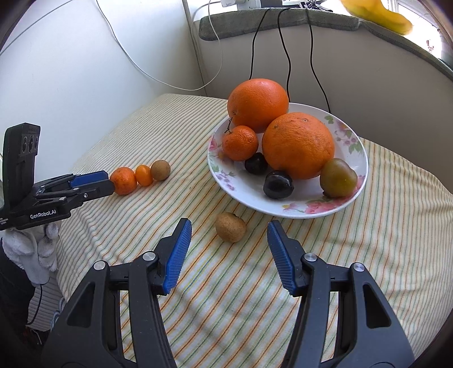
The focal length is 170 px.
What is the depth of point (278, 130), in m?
0.14
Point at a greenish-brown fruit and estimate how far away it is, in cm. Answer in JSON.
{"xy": [338, 177], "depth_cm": 11.9}
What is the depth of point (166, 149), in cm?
25.6
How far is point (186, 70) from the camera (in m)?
0.46
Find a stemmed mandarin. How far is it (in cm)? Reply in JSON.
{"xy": [240, 143], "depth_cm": 16.3}
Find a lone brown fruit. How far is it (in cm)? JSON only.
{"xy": [230, 231], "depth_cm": 13.6}
